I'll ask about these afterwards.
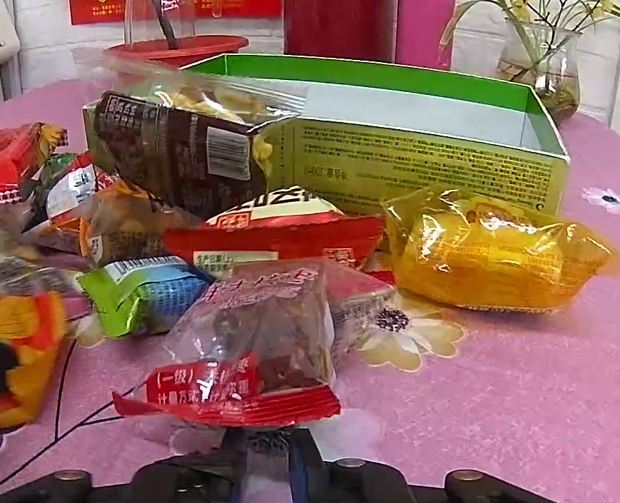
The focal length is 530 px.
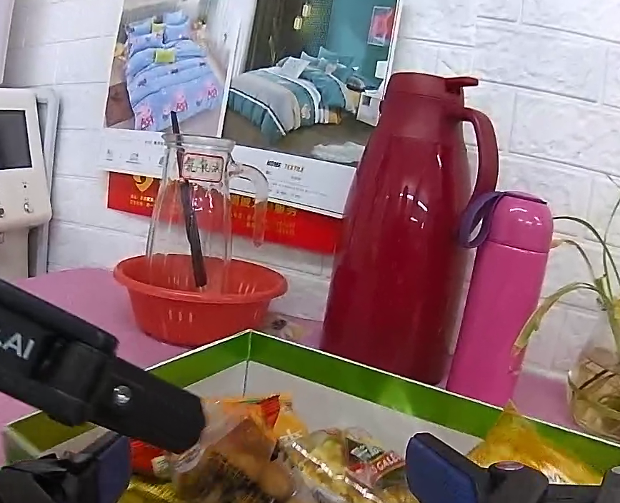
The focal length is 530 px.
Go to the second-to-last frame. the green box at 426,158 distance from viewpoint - 9.9 inches.
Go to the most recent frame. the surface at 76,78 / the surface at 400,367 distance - 25.1 inches.
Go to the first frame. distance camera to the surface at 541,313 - 9.5 inches.
